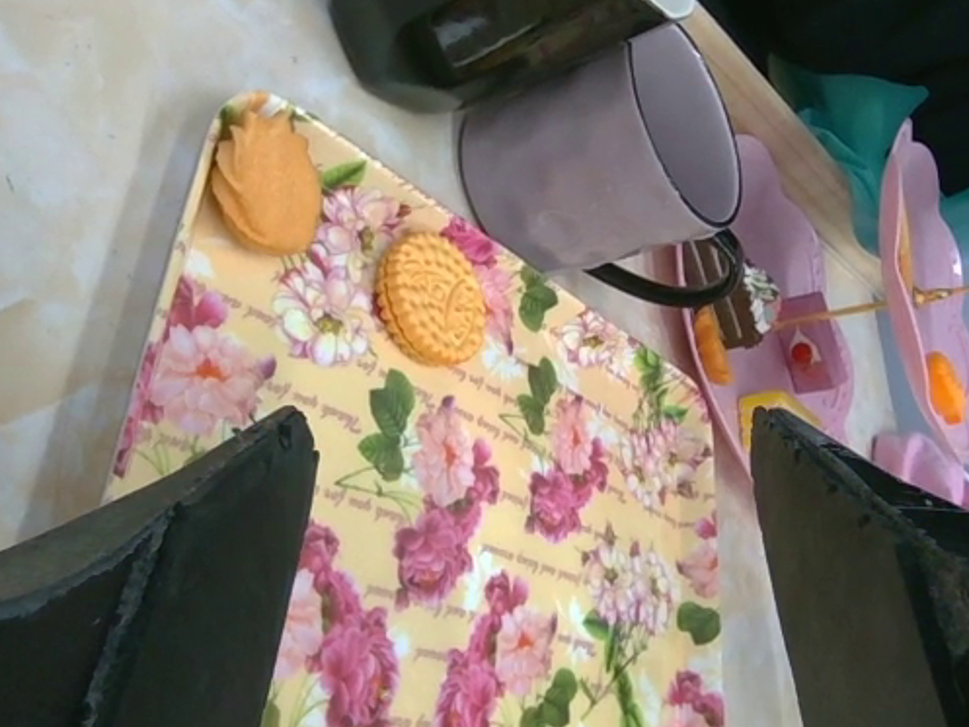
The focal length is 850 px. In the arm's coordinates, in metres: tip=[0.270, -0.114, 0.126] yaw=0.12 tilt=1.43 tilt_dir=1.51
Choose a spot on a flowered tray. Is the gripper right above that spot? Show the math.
Flowered tray: at (502, 651)
Spot straight below the gripper: (186, 525)
Error right in the picture ≈ 0.124 m
Error up in the picture ≈ -0.020 m
Picture right, in the arm's axes = (cos(yaw), sin(yaw)) = (cos(0.12), sin(0.12)) = (0.993, 0.120)
Picture up, in the arm's axes = (-sin(yaw), cos(yaw)) = (-0.120, 0.993)
Move = error right × picture right + error up × picture up = 0.124 × (0.993, 0.120) + (-0.020) × (-0.120, 0.993) = (0.126, -0.005) m
New position = tip + move = (0.270, -0.114) + (0.126, -0.005) = (0.396, -0.119) m
Distance to move = √(0.126² + (-0.005)²) = 0.126 m
Lined up (within 0.02 m)? 0.126 ≥ 0.02, so no
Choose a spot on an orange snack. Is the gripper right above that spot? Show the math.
Orange snack: at (950, 396)
Spot straight below the gripper: (186, 525)
Error right in the picture ≈ 0.366 m
Error up in the picture ≈ 0.121 m
Picture right, in the arm's axes = (cos(yaw), sin(yaw)) = (cos(0.12), sin(0.12)) = (0.993, 0.120)
Picture up, in the arm's axes = (-sin(yaw), cos(yaw)) = (-0.120, 0.993)
Move = error right × picture right + error up × picture up = 0.366 × (0.993, 0.120) + 0.121 × (-0.120, 0.993) = (0.349, 0.164) m
New position = tip + move = (0.270, -0.114) + (0.349, 0.164) = (0.619, 0.050) m
Distance to move = √(0.349² + 0.164²) = 0.386 m
Lined up (within 0.02 m)? 0.386 ≥ 0.02, so no
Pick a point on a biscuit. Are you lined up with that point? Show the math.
Biscuit: at (433, 308)
Spot straight below the gripper: (186, 525)
Error right in the picture ≈ 0.067 m
Error up in the picture ≈ 0.085 m
Picture right, in the arm's axes = (cos(yaw), sin(yaw)) = (cos(0.12), sin(0.12)) = (0.993, 0.120)
Picture up, in the arm's axes = (-sin(yaw), cos(yaw)) = (-0.120, 0.993)
Move = error right × picture right + error up × picture up = 0.067 × (0.993, 0.120) + 0.085 × (-0.120, 0.993) = (0.056, 0.092) m
New position = tip + move = (0.270, -0.114) + (0.056, 0.092) = (0.326, -0.022) m
Distance to move = √(0.056² + 0.092²) = 0.108 m
Lined up (within 0.02 m)? 0.108 ≥ 0.02, so no
